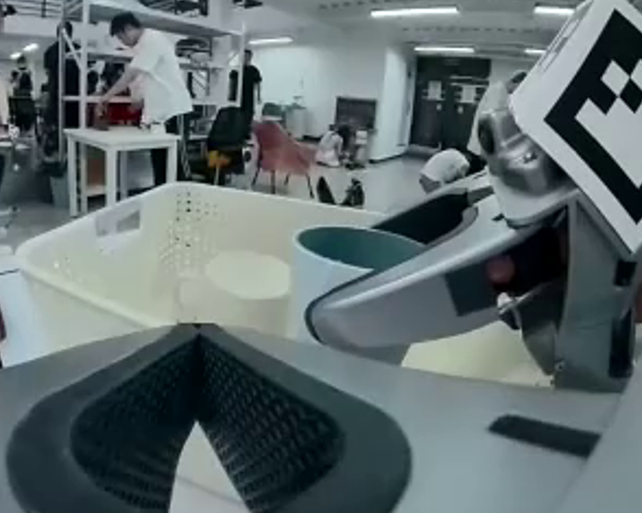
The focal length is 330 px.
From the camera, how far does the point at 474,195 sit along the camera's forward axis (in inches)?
7.27

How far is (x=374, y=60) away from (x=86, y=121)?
436.9 centimetres

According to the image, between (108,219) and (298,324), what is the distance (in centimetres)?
18.8

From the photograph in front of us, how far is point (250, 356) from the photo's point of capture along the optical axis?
0.308ft

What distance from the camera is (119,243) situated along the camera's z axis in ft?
0.866

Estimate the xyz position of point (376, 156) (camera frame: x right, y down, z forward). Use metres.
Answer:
(0.931, -1.538, 5.298)

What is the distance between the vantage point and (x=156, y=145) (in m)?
1.824

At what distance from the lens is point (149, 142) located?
1.776 m

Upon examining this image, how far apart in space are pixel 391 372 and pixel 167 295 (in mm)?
344

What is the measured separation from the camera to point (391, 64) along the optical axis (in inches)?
189.82

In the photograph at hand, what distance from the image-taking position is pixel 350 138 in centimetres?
503.0

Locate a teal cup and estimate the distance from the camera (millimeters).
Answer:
[361, 249], 227 millimeters

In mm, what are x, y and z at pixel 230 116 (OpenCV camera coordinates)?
(-758, -1238, 2699)

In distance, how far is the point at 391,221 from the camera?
0.233m

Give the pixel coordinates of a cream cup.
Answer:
(250, 278)

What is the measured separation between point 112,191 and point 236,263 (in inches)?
72.06

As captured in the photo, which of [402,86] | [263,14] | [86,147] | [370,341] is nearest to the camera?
[370,341]

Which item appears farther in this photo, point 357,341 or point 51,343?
point 51,343

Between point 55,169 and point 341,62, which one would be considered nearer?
point 55,169
